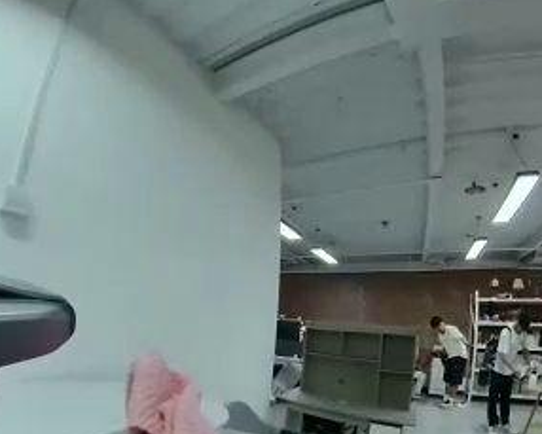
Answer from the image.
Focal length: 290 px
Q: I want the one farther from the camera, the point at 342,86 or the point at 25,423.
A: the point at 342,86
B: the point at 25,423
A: A
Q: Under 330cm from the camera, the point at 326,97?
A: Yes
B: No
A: A
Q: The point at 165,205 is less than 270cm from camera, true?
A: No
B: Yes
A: B
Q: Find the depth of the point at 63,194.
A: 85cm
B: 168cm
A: A
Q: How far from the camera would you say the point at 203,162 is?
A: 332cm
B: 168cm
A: B
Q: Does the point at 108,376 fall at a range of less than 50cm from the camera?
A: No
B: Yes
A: A
